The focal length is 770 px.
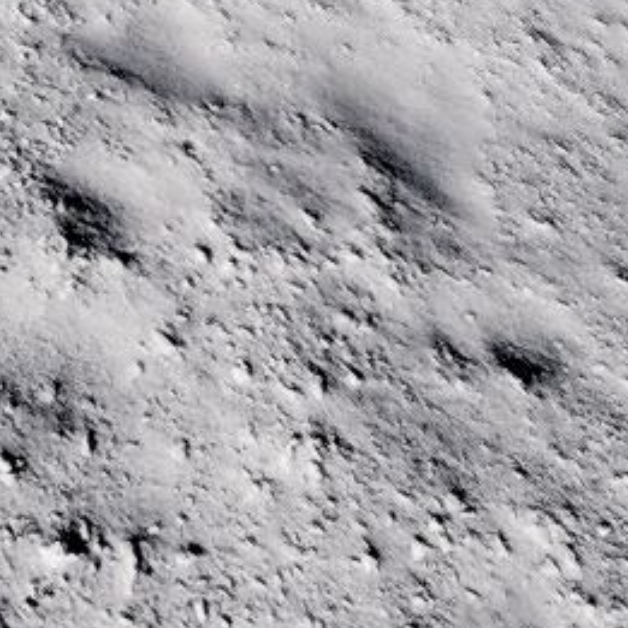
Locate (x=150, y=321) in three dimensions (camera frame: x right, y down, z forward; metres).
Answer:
(-0.76, 0.01, 3.58)

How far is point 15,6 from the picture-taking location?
4372 mm

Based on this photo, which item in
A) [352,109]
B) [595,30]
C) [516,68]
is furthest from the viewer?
[595,30]

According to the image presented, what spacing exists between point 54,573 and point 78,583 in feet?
0.30

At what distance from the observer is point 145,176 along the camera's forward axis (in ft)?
13.2

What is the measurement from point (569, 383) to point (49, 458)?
8.40ft

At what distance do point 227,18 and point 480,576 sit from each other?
11.8 ft

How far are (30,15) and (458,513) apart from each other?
3.63 m

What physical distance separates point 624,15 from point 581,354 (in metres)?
3.86

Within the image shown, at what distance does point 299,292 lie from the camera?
3.93m

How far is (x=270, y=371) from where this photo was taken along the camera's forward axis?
3646 millimetres

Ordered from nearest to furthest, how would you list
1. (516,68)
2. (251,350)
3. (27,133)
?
(251,350)
(27,133)
(516,68)

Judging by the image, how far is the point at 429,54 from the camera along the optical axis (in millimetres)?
5443

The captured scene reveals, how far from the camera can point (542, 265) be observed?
4.59m

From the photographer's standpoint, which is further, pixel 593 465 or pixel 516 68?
pixel 516 68

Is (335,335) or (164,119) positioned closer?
(335,335)

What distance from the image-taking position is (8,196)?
12.1 ft

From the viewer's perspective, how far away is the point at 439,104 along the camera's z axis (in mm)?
5187

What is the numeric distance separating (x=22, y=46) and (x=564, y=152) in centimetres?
363

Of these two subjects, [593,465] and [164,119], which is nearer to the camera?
[593,465]

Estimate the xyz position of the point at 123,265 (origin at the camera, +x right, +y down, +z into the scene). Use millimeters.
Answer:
(-926, -254, 3685)

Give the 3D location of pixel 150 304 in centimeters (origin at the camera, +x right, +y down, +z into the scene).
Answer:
(-78, -7, 362)

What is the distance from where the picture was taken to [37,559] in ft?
9.65
